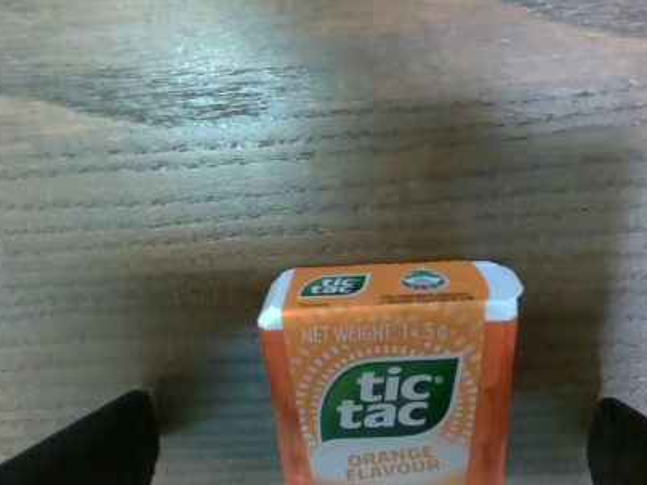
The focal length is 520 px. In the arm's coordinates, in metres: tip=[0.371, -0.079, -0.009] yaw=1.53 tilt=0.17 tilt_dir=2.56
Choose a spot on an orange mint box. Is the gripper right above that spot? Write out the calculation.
Orange mint box: at (391, 388)
Spot straight below the gripper: (363, 428)
Error right in the picture ≈ 0.004 m
Error up in the picture ≈ 0.016 m
Picture right, in the arm's axes = (cos(yaw), sin(yaw)) = (cos(1.53), sin(1.53)) = (0.041, 0.999)
Picture up, in the arm's axes = (-sin(yaw), cos(yaw)) = (-0.999, 0.041)
Move = error right × picture right + error up × picture up = 0.004 × (0.041, 0.999) + 0.016 × (-0.999, 0.041) = (-0.016, 0.005) m
Target = tip + move = (0.371, -0.079) + (-0.016, 0.005) = (0.355, -0.074) m
Length of the move = √((-0.016)² + 0.005²) = 0.017 m
Lined up (within 0.02 m)? 0.017 < 0.02, so yes
